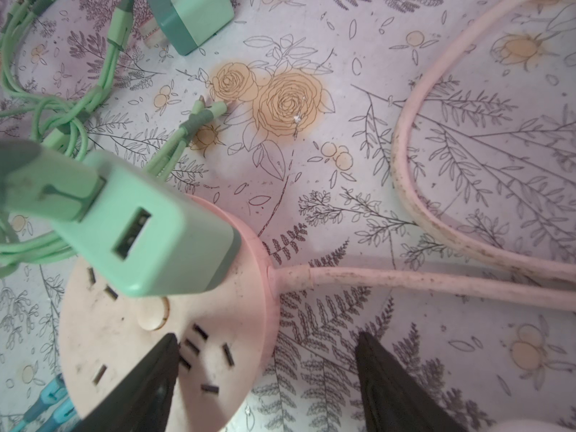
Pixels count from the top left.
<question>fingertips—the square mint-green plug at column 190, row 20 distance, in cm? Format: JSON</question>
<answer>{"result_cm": 17.8}</answer>
